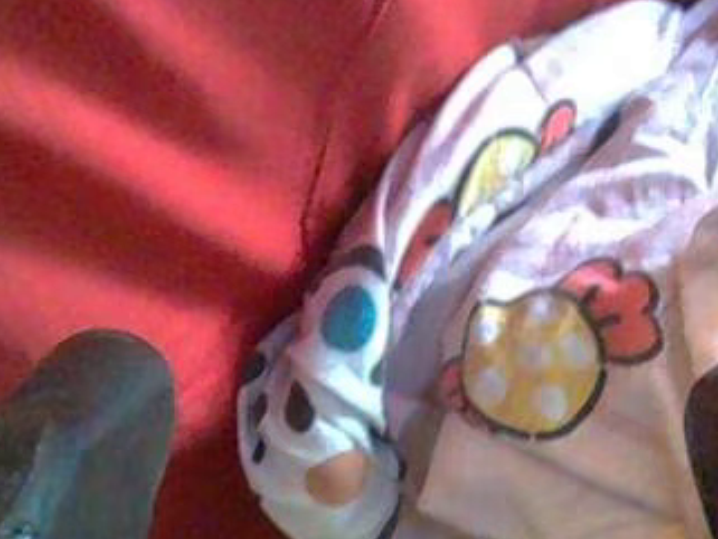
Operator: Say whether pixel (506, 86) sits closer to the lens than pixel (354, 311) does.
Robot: No
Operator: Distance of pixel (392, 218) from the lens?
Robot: The camera sees pixel (392, 218) at a depth of 402 mm.
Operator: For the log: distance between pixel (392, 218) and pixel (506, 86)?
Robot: A straight line from pixel (392, 218) to pixel (506, 86) would be 98 mm long.
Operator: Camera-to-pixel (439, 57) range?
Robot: The distance from the camera to pixel (439, 57) is 397 mm.
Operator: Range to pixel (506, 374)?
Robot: Looking through the camera, pixel (506, 374) is about 374 mm away.
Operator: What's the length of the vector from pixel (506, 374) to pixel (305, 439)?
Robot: Measured point to point, pixel (506, 374) and pixel (305, 439) are 89 mm apart.
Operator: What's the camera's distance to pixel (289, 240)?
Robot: The distance between the lens and pixel (289, 240) is 387 mm.
